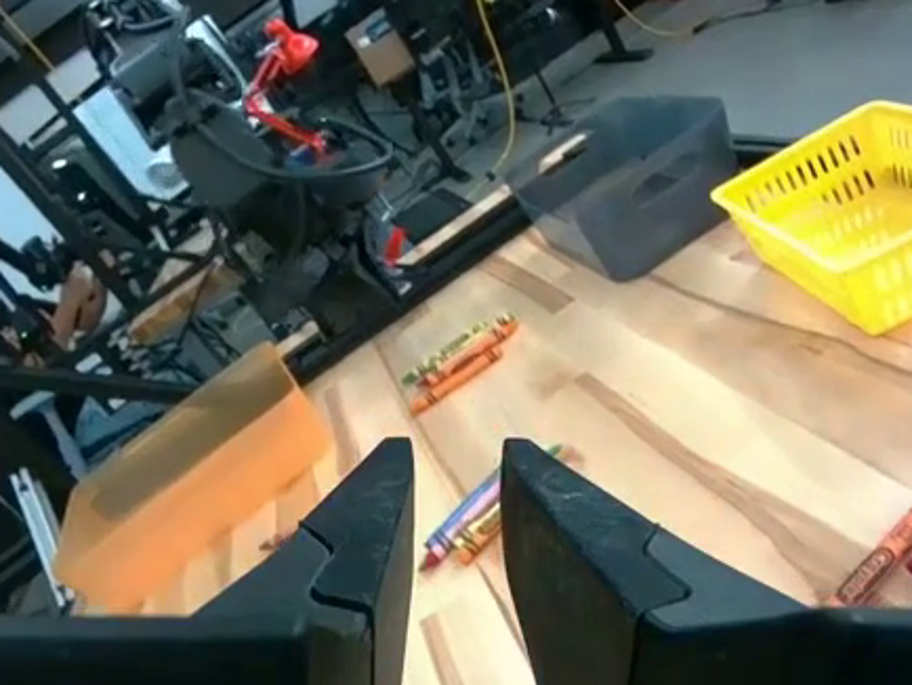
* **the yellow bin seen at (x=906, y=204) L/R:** right
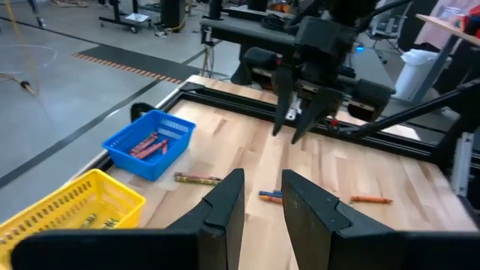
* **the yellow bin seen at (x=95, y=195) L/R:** left
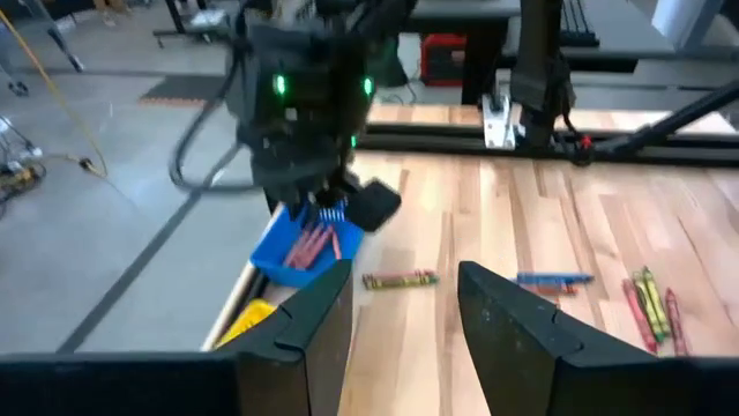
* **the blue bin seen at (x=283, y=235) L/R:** left
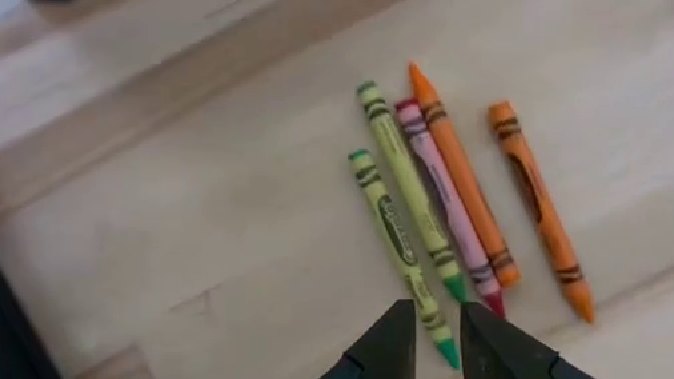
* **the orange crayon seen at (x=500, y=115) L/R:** right
